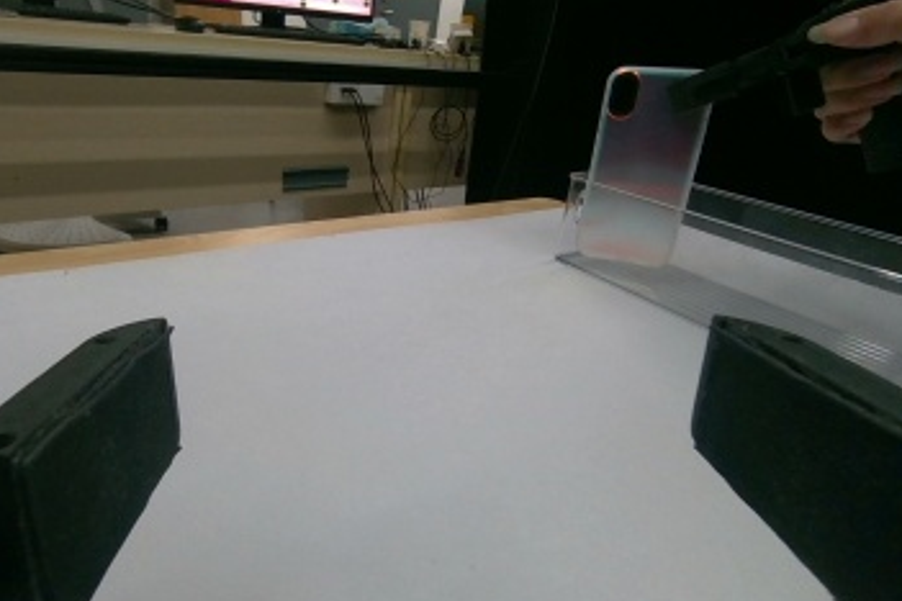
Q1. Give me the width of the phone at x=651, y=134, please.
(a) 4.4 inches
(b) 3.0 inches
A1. (b)

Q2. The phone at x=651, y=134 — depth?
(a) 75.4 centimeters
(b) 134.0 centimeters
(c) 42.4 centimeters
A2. (c)

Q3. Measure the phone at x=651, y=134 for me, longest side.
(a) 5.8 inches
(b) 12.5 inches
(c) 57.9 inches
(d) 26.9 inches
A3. (a)

